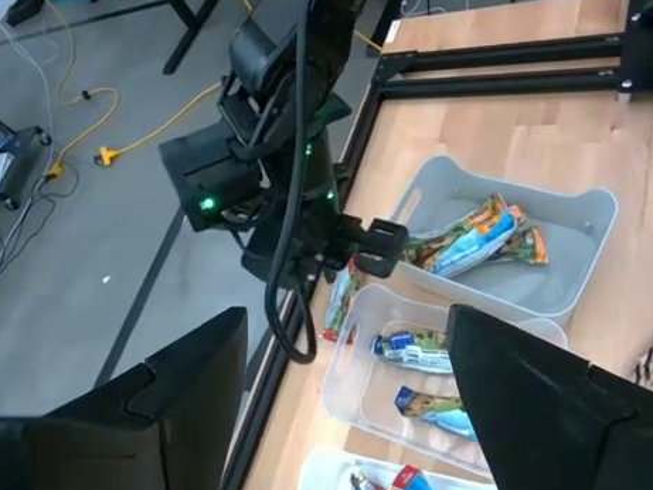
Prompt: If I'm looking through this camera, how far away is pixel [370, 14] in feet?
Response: 7.3

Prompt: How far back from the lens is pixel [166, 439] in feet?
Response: 0.2

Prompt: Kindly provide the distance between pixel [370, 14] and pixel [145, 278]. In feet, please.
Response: 5.3

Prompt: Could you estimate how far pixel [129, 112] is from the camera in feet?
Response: 8.8

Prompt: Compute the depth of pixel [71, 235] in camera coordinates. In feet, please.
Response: 7.5

